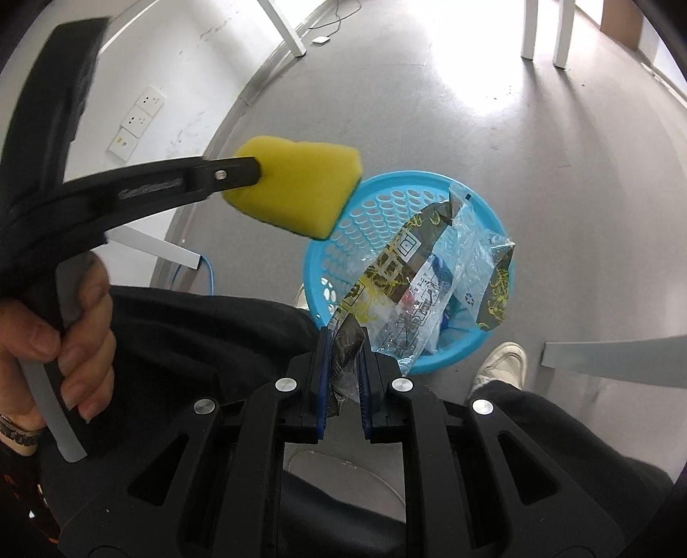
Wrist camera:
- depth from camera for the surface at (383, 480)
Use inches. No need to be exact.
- 18 inches
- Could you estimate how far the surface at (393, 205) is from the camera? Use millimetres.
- 398 millimetres
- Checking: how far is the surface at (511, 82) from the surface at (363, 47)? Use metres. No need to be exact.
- 0.64 metres
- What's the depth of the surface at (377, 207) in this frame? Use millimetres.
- 401 millimetres
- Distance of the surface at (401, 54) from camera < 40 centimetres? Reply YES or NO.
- NO
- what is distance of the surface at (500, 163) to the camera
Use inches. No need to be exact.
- 21 inches
